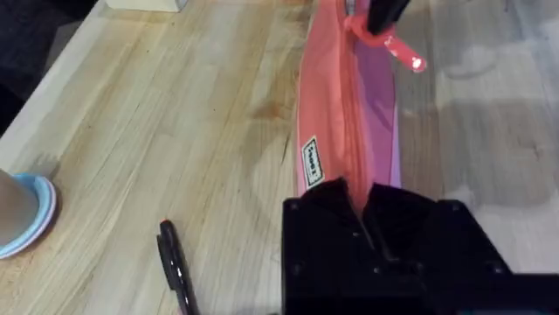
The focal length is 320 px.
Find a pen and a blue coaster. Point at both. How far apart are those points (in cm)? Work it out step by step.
Pen: pixel (171, 254), depth ≈ 25.1 cm
Blue coaster: pixel (37, 184), depth ≈ 29.1 cm
Gap across the image ≈ 14.6 cm
Depth gap = 29.1 − 25.1 = 4.0 cm
Total distance = √(gap across the image² + depth gap²) = √(14.6² + 4.0²) = 15.1 cm
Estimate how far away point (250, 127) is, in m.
0.314
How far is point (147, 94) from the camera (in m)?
0.355
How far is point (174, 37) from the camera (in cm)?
39.9
